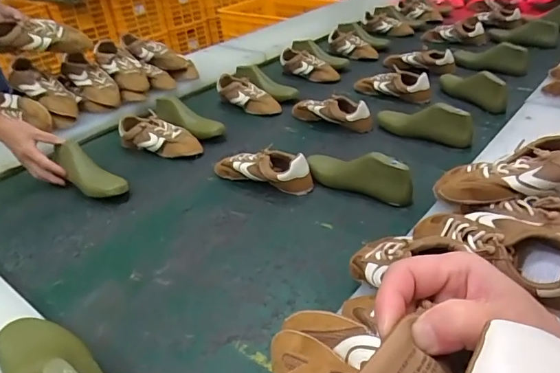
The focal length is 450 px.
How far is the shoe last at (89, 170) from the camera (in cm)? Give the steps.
Edges: (54, 145), (121, 196)
Physical span ≈ 17.0 cm
Span in pixels = √((121 - 54)² + (196 - 145)²) = 84 px
Distance from the camera = focal length · physical span / span in pixels = 450 · 17.0 / 84 = 91.1 cm
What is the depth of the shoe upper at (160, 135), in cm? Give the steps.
Edges: (117, 127), (203, 149)
Physical span ≈ 20.8 cm
Span in pixels = √((203 - 117)² + (149 - 127)²) = 89 px
Distance from the camera = focal length · physical span / span in pixels = 450 · 20.8 / 89 = 105.2 cm
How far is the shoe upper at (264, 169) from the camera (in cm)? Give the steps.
Edges: (214, 167), (313, 181)
Physical span ≈ 20.2 cm
Span in pixels = √((313 - 214)² + (181 - 167)²) = 100 px
Distance from the camera = focal length · physical span / span in pixels = 450 · 20.2 / 100 = 90.9 cm
